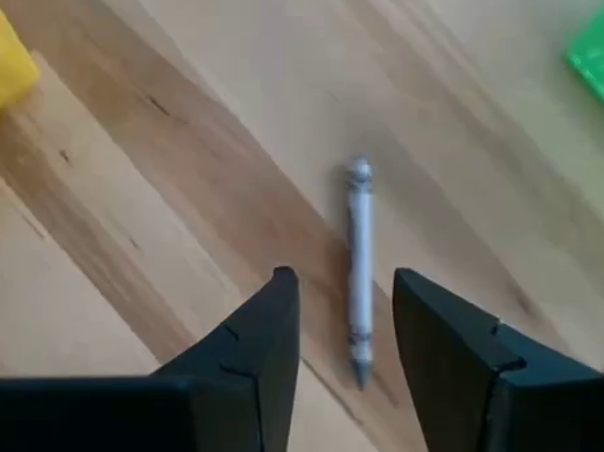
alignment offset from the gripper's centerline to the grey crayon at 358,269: right: 0.3 in, down: 1.0 in
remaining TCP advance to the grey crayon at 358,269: 2.1 in
